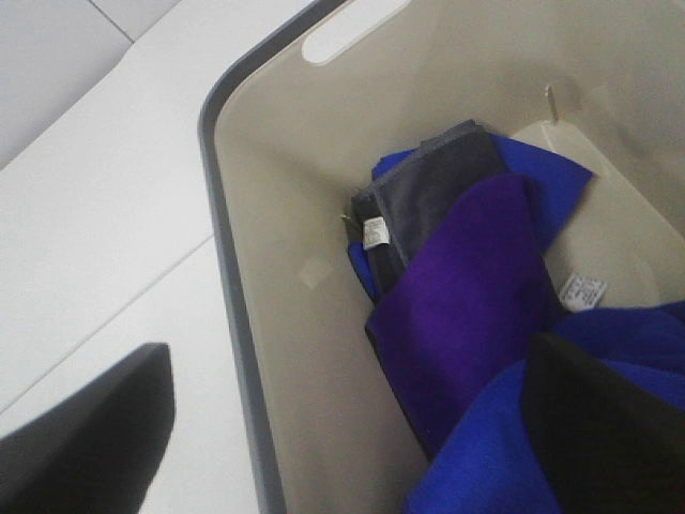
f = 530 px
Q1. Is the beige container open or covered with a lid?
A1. It is open, with no lid covering it.

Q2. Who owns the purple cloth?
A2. The photo can't tell me who owns the purple cloth.

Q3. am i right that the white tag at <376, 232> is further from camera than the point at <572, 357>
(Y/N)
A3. Y

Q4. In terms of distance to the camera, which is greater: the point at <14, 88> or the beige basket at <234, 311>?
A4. the point at <14, 88>

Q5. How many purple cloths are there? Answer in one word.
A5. One

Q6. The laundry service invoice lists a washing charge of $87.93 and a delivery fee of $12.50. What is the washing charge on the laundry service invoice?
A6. $87.93

